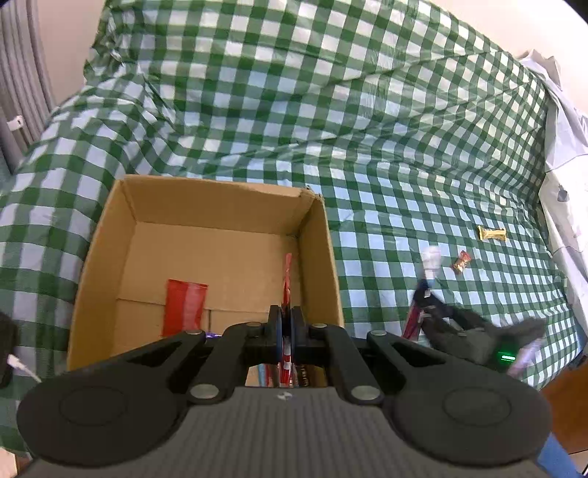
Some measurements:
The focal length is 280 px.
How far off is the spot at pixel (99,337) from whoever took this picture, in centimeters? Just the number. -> 25.5
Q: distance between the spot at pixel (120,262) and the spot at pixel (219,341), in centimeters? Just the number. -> 32.0
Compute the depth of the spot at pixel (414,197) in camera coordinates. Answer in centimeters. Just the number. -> 59.3
